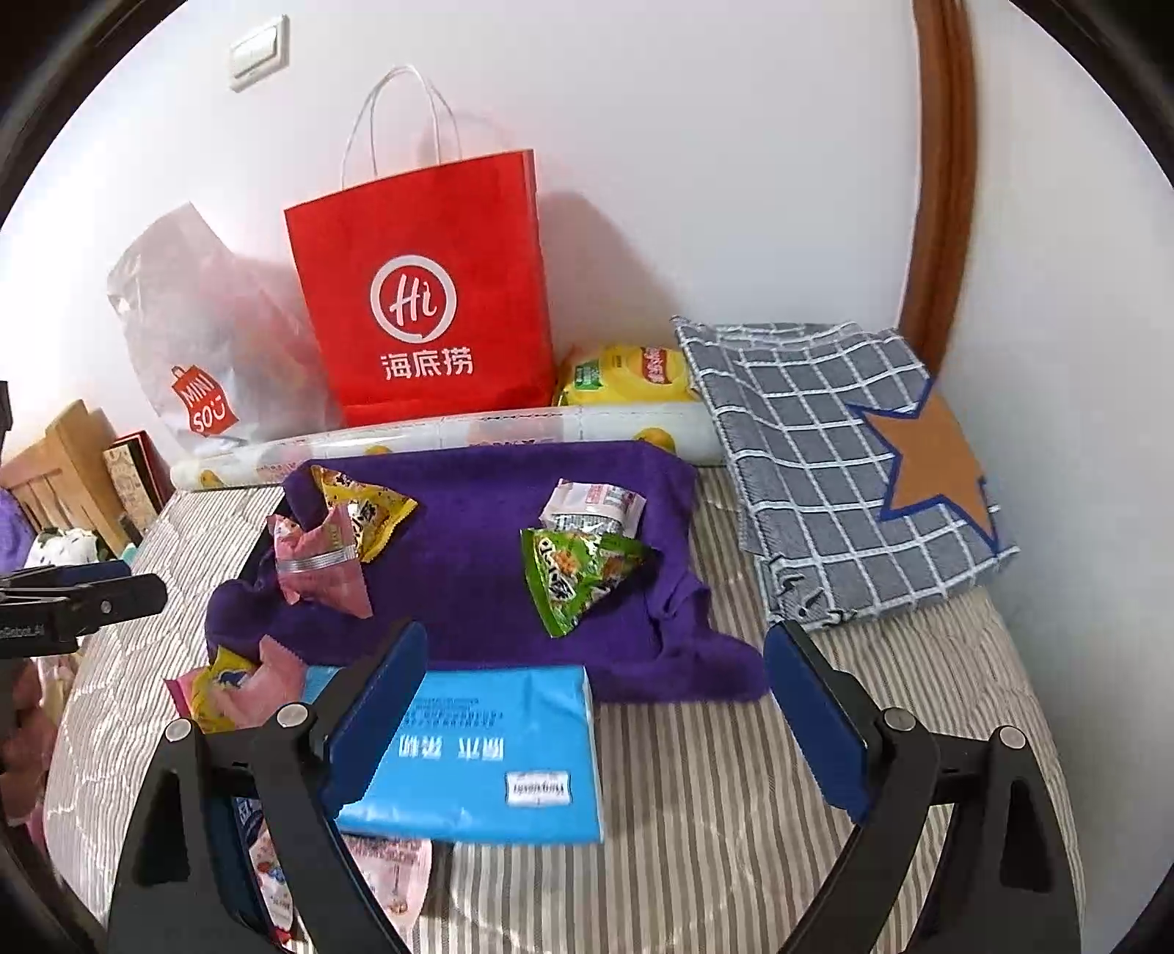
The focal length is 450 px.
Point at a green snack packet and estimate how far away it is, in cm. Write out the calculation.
Location: (572, 571)
Opposite edges: (579, 619), (586, 533)
Span in pixels = √((586 - 579)² + (619 - 533)²) = 86 px
Real span ≈ 5.4 cm
Depth = focal length · real span / span in pixels = 450 · 5.4 / 86 = 28.3 cm
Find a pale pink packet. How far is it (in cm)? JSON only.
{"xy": [320, 568], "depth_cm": 26.8}
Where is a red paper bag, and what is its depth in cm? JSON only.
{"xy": [422, 269], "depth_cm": 32.8}
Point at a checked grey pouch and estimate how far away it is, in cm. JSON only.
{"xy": [784, 392], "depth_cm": 38.9}
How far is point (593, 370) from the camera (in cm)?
44.6
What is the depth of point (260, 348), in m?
0.352
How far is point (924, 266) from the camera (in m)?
0.394
